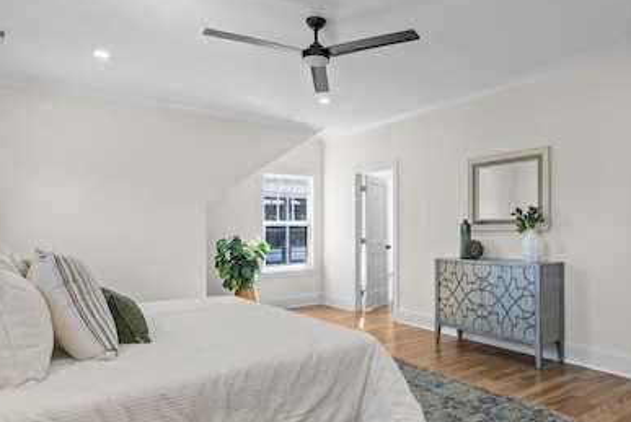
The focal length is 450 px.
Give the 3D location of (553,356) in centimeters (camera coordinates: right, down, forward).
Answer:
(212, 129, 367)

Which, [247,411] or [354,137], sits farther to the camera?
[354,137]

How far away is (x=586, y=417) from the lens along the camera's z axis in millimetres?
2505

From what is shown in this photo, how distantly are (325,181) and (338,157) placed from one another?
48 centimetres

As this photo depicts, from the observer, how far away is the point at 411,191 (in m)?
5.30

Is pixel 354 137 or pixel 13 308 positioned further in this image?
pixel 354 137

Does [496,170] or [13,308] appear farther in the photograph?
[496,170]

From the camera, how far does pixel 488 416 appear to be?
2.59 m

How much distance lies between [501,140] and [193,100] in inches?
128

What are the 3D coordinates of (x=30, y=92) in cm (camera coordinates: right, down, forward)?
(-265, -109, 471)

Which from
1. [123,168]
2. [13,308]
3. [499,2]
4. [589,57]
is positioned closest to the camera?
[13,308]

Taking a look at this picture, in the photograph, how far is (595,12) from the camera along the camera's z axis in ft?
9.37

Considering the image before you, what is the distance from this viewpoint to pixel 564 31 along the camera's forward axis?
10.3ft

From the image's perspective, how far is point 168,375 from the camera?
1.68 meters

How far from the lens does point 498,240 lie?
14.0 feet

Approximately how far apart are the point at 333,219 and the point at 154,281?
2.69 meters

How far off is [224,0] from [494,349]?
3.64 metres

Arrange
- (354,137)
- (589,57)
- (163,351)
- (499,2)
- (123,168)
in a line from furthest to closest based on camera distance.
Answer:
1. (354,137)
2. (123,168)
3. (589,57)
4. (499,2)
5. (163,351)

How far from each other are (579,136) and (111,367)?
147 inches

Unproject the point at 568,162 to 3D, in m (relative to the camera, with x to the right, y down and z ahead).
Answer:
(2.19, -0.42, 3.70)

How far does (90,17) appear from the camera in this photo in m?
3.31

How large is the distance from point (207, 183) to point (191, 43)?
2122 mm

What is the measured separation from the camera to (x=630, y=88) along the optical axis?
3.32 meters
